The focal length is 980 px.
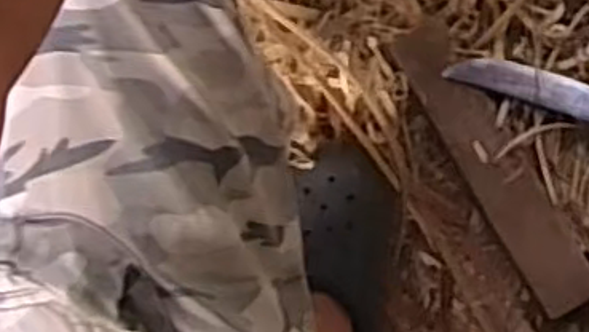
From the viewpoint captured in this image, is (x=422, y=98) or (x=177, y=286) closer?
(x=177, y=286)

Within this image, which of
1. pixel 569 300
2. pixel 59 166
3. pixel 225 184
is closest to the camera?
pixel 59 166

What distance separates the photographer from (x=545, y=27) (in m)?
0.865

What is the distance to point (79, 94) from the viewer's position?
436 millimetres

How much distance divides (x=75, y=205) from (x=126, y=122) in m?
0.043

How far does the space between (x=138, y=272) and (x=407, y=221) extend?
47.7cm

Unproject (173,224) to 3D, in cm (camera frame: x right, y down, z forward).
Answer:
(-5.5, 2.6, 45.4)

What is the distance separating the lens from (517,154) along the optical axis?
861 mm

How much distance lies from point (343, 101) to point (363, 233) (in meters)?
0.121

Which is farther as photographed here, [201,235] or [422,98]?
[422,98]

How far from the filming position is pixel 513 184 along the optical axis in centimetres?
86.0

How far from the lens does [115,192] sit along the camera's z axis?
442mm

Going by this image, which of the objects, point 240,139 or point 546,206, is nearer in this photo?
point 240,139

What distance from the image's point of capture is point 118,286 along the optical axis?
439mm

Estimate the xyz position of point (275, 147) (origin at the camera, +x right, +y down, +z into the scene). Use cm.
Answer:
(-1.0, -1.0, 52.2)

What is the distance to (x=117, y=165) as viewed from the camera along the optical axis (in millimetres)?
439

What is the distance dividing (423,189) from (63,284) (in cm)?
50.6

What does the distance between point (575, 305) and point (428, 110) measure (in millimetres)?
212

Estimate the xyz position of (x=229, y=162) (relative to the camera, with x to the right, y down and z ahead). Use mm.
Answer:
(-32, -2, 482)

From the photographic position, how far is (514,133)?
867 millimetres

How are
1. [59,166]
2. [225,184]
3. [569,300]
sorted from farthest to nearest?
[569,300] > [225,184] > [59,166]

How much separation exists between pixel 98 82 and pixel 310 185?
1.441 feet

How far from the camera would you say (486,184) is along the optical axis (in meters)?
0.866
